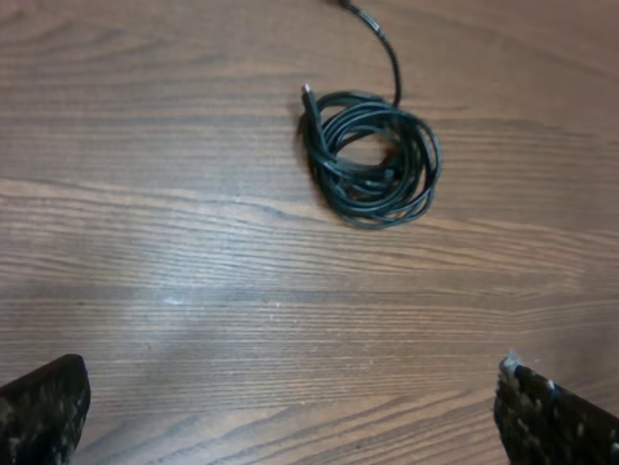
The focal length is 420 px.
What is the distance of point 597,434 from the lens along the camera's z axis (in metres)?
0.066

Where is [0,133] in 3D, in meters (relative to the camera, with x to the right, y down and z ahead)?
(-0.208, -0.066, 0.273)

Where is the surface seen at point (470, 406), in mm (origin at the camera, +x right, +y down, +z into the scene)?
(151, 163, 395)

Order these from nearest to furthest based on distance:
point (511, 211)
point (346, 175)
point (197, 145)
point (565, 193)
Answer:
point (197, 145), point (346, 175), point (511, 211), point (565, 193)

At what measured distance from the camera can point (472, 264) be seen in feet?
1.369

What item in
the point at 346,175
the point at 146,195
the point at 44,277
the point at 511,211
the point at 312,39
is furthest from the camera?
the point at 511,211

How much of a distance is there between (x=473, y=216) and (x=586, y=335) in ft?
0.644

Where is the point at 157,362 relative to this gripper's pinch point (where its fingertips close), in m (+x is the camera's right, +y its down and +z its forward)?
(-0.104, 0.058, 0.199)

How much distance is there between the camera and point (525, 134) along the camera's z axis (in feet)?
1.546

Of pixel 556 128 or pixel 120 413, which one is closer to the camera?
pixel 120 413

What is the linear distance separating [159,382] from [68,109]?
0.205 metres

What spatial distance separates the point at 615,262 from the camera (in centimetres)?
50.3

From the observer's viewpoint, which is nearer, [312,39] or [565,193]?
[312,39]

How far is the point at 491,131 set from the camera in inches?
17.76

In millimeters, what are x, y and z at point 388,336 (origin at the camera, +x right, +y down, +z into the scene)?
(69, 91, 370)

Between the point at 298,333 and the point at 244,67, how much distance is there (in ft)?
0.736

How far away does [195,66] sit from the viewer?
1.091 feet

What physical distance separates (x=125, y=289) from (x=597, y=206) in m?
0.523

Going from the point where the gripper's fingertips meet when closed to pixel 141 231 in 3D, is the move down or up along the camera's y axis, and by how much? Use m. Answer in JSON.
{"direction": "up", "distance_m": 0.034}

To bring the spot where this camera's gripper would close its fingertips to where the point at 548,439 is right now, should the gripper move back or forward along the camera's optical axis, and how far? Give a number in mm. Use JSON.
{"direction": "back", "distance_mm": 17}

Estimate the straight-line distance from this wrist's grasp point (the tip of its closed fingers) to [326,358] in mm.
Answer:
260

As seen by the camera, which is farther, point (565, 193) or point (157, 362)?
point (565, 193)

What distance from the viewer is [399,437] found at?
1.190ft

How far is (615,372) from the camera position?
48.1 centimetres

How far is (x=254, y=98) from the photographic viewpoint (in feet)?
1.145

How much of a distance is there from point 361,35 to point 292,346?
29.3cm

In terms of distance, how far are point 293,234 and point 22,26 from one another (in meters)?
0.246
